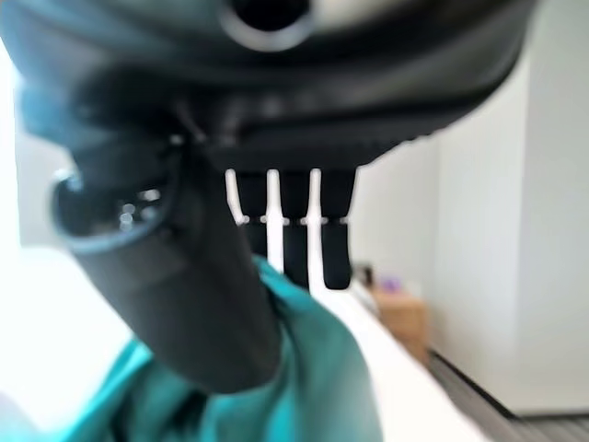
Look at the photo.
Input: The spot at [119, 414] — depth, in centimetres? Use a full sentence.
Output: The spot at [119, 414] appears at a camera distance of 11.0 centimetres.
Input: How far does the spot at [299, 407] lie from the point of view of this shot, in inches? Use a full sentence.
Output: From the viewpoint of this photo, the spot at [299, 407] is 4.0 inches away.
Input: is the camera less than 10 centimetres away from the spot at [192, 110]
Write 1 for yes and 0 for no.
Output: 1
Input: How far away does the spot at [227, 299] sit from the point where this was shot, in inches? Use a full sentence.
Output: The distance from the camera to the spot at [227, 299] is 2.8 inches.
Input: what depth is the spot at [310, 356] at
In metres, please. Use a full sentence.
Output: From the viewpoint of this photo, the spot at [310, 356] is 0.102 metres away.
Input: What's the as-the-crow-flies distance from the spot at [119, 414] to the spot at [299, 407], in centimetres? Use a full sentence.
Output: The spot at [119, 414] and the spot at [299, 407] are 7.2 centimetres apart.
